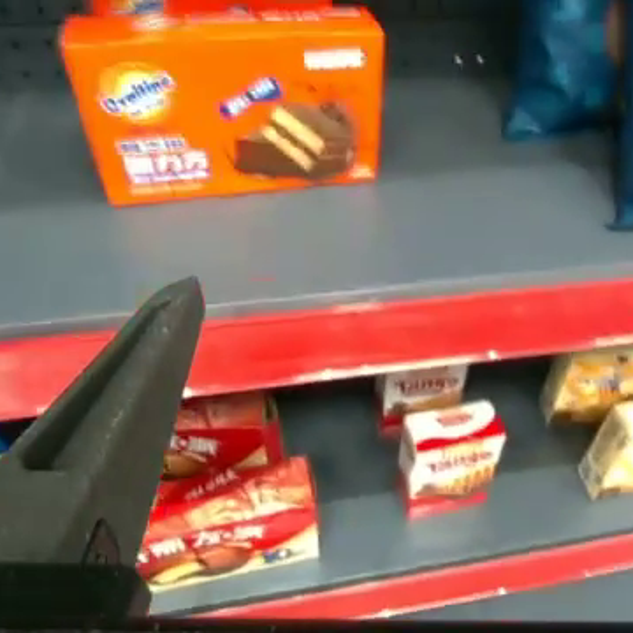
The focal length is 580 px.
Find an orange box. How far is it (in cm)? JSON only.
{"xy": [222, 97], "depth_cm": 34.2}
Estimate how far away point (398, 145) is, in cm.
44.5
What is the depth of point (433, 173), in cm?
41.5
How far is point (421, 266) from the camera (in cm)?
33.7
